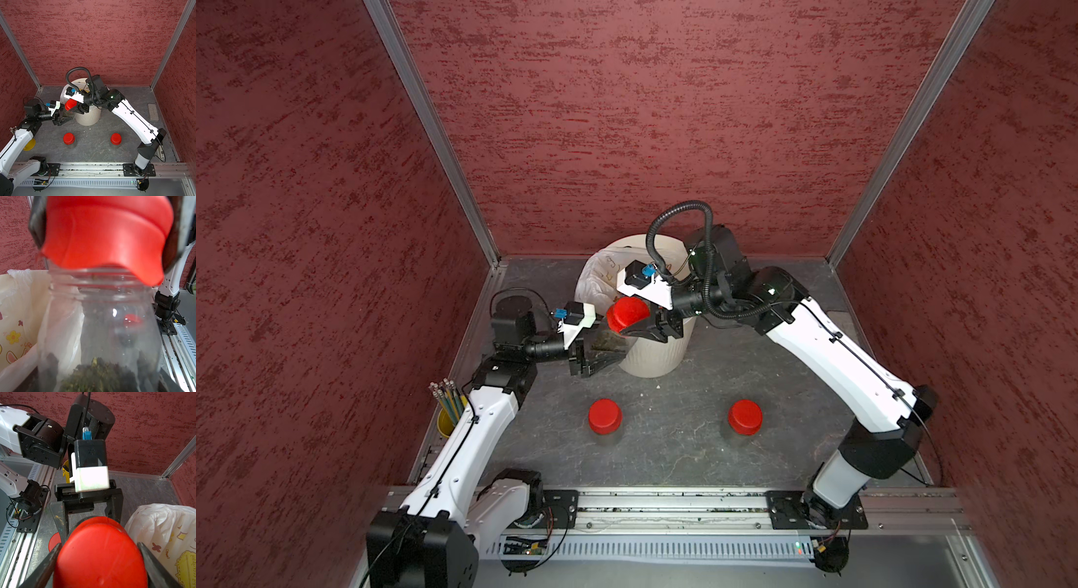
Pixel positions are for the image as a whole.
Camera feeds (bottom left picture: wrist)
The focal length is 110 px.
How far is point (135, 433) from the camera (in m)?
0.551
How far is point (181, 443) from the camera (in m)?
0.596
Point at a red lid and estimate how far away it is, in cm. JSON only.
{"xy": [100, 544], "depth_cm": 7.5}
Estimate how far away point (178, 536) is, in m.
0.245
